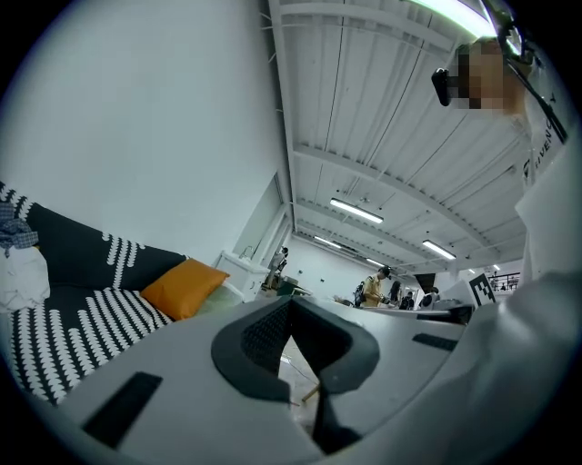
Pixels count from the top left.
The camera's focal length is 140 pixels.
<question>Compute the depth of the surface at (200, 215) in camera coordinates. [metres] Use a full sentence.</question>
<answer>The picture puts the surface at (200, 215) at a depth of 1.1 m.</answer>
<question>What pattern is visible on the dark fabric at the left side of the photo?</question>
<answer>White zigzag-edged stripes</answer>
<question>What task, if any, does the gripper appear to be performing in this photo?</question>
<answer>No specific task is evident, as the gripper is simply facing a large room with a sofa to the left.</answer>
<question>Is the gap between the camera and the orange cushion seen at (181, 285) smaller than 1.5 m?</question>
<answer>yes</answer>
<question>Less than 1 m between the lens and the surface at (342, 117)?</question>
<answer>no</answer>
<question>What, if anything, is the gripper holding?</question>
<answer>The gripper does not appear to be holding any object.</answer>
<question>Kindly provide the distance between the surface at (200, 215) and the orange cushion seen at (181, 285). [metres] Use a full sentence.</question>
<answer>As the crow flies, the surface at (200, 215) to the orange cushion seen at (181, 285) is 0.7 m.</answer>
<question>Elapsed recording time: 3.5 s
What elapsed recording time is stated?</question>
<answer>The stated elapsed recording time is 3.5 s.</answer>
